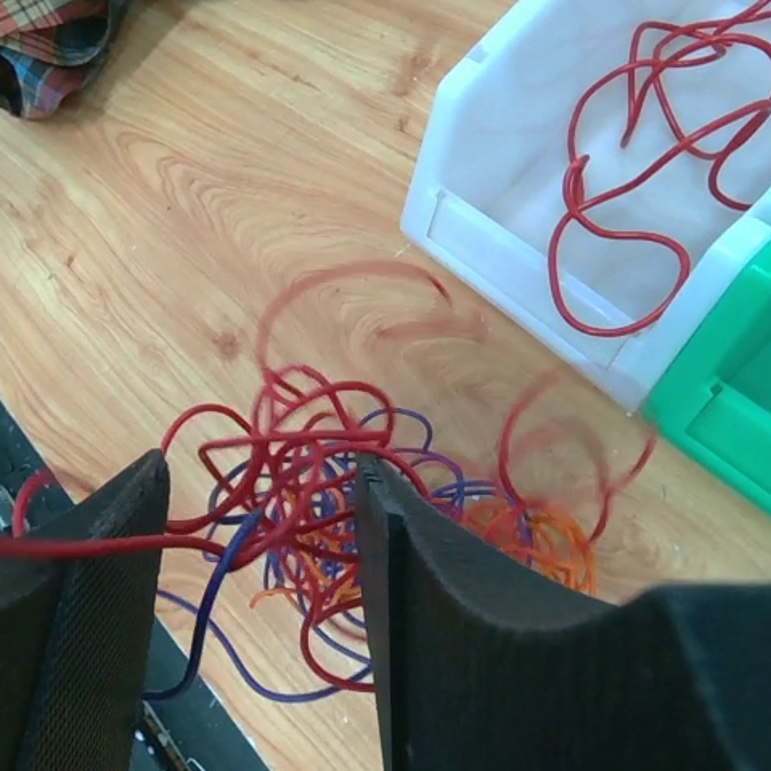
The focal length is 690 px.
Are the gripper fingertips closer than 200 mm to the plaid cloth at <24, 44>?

no

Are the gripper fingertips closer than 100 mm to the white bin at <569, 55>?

no

